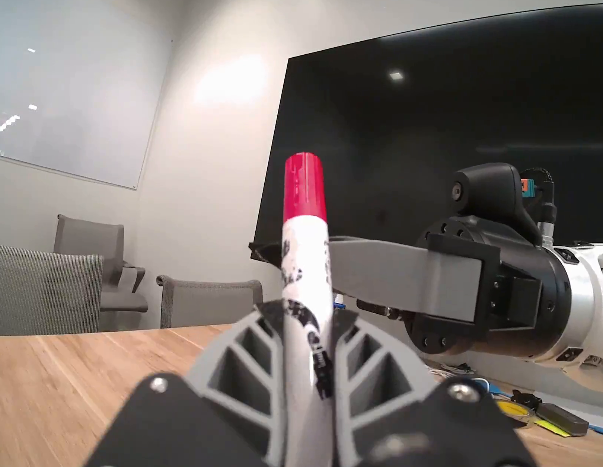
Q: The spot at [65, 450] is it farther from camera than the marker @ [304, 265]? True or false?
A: true
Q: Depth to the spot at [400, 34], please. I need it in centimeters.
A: 127.9 centimeters
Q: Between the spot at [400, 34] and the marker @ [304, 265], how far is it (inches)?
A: 55.9 inches
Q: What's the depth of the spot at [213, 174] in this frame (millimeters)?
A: 2070 millimeters
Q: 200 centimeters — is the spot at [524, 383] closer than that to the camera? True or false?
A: true
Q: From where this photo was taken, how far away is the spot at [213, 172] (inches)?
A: 81.7 inches
